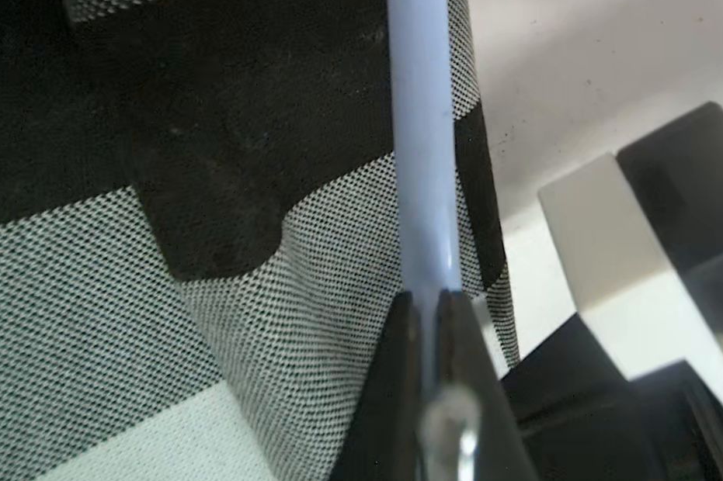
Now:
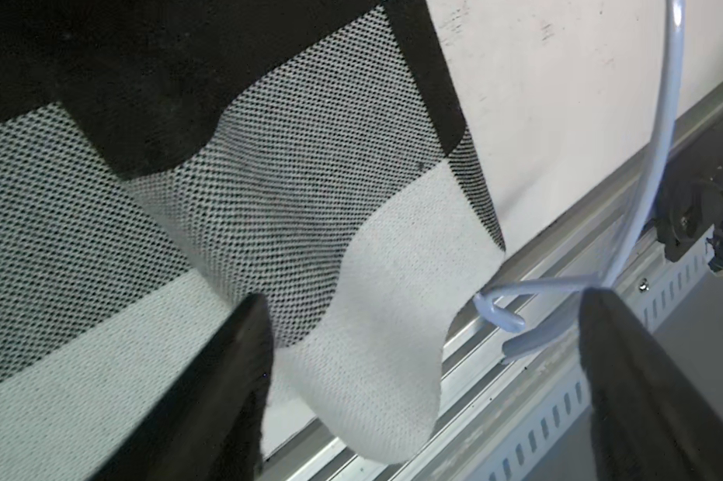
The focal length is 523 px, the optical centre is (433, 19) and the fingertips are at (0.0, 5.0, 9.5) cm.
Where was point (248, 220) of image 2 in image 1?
[300, 339]
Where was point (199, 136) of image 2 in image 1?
[271, 243]
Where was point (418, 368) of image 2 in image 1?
out of view
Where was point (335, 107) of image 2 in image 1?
[387, 225]
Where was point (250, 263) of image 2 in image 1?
[297, 388]
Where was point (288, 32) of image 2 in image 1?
[355, 143]
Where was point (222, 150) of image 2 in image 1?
[286, 260]
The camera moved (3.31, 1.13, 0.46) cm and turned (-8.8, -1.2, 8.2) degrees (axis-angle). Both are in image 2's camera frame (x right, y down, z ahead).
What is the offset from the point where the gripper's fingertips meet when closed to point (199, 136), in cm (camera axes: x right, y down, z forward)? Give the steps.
Same point in image 1: (271, 243)
Lens distortion: small
Without the rotation = (271, 243) rotated by (8.8, 1.2, -8.2) degrees = (317, 171)
Shift in x = 317 - 199 = 118 px
Pixels from centre = 317 - 433 = -116 px
Depth = (focal length × move right - pixels from centre × move ahead) / shift = (523 × 3.31 - (-116) × 0.46) / 118 = (1731.13 - (-53.36)) / 118 = 1784.49 / 118 = 15.1 cm
Right of the camera ≈ -6.8 cm
Down from the camera ≈ 3.2 cm
Offset = (right, down, depth) - fingertips = (-6.8, 3.2, 15.1) - (0.0, 5.0, 9.5) = (-6.8, -1.8, 5.6) cm
Between the fingers? no
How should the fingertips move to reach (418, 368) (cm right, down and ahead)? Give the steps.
Same point in image 1: out of view, so can't triangulate
Depth by eye ≈ 22.4 cm
Right of the camera ≈ -0.7 cm
Down from the camera ≈ 14.0 cm
Offset = (right, down, depth) - fingertips = (-0.7, 14.0, 22.4) - (0.0, 5.0, 9.5) = (-0.7, 9.0, 12.9) cm
Between the fingers? no
